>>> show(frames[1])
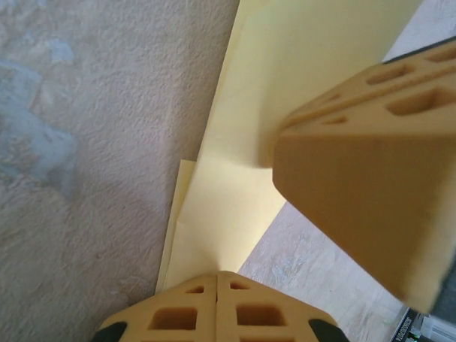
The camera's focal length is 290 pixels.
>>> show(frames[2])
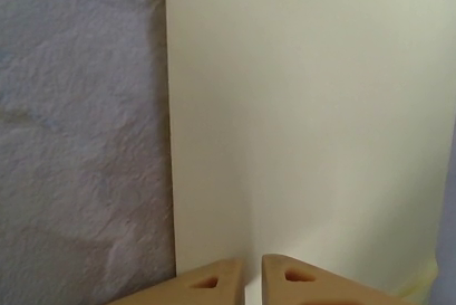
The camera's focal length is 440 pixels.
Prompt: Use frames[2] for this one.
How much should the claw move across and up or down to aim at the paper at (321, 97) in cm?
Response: 1.6 centimetres right, 3.3 centimetres up

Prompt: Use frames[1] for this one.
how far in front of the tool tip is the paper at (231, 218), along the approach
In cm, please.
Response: 0.6 centimetres

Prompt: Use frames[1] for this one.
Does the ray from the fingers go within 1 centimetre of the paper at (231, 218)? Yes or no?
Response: no

